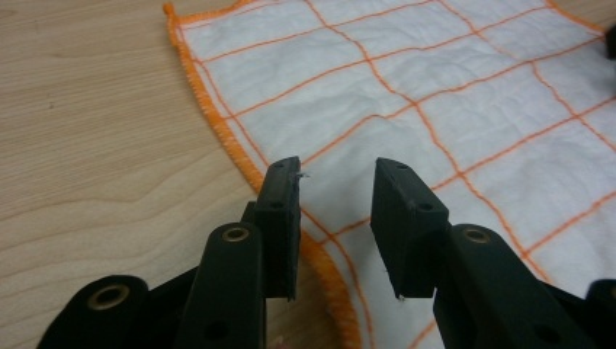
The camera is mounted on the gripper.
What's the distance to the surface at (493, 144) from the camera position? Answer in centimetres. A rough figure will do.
~17 centimetres
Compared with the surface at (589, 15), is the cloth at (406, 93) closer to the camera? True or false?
true
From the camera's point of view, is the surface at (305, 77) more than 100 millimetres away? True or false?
true
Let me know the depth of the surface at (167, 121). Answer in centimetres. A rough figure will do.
~16 centimetres
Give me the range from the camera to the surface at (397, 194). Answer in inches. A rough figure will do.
~3 inches
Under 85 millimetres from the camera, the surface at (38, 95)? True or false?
false
